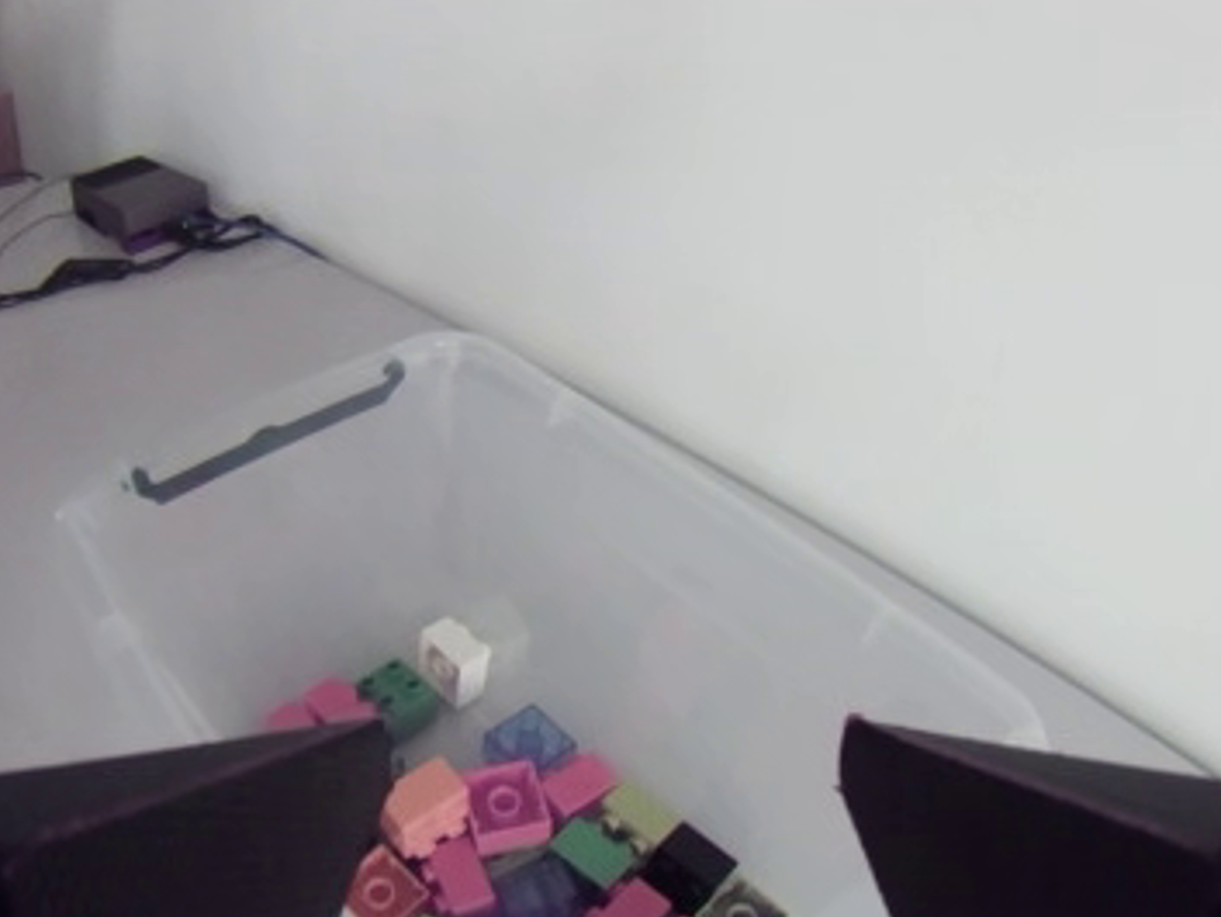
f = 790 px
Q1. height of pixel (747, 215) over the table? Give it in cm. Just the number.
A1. 18.2

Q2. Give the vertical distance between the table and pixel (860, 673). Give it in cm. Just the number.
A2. 15.1

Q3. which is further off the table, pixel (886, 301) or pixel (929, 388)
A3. pixel (886, 301)

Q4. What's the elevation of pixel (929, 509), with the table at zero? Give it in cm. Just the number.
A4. 4.8

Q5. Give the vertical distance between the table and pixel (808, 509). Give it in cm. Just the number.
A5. 0.0

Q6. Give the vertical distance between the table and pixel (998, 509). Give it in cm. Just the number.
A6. 7.5

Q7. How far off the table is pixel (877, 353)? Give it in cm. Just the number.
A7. 13.1

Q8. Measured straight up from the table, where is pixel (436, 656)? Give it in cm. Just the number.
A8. 2.8

